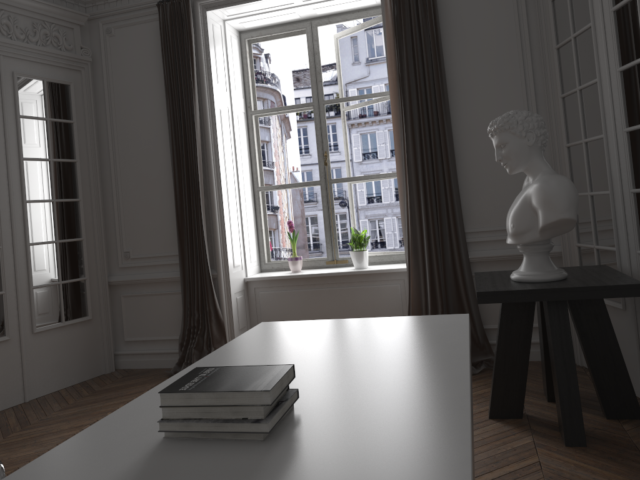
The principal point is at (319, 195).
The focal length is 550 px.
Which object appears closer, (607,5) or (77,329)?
(607,5)

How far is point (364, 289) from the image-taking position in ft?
15.4

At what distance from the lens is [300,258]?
196 inches

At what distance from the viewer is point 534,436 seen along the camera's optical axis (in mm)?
2759

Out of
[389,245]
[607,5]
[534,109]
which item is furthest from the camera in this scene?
[389,245]

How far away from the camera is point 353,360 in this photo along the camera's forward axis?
1.70 metres

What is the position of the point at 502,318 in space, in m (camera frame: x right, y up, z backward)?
(1.00, -0.67, -3.01)

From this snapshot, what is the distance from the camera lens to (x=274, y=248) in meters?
8.08

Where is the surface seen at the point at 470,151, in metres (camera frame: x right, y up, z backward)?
(1.13, 0.33, -4.14)

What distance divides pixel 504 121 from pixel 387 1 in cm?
172

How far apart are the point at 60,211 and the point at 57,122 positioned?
0.74 meters

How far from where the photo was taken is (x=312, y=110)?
8.09 meters

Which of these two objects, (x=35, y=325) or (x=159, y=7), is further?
(x=159, y=7)

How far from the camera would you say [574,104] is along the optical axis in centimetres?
357

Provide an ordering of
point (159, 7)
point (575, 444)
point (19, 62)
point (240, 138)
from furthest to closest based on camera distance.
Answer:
1. point (240, 138)
2. point (159, 7)
3. point (19, 62)
4. point (575, 444)

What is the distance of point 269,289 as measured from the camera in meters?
4.92

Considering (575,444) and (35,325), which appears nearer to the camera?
(575,444)

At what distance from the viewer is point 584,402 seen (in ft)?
10.3

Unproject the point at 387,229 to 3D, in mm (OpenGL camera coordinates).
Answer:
(964, -491, -7856)

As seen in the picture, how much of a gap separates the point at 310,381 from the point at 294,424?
30 centimetres

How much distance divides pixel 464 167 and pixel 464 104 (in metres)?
0.47

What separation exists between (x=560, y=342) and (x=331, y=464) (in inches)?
81.3

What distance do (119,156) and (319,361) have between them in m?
3.75
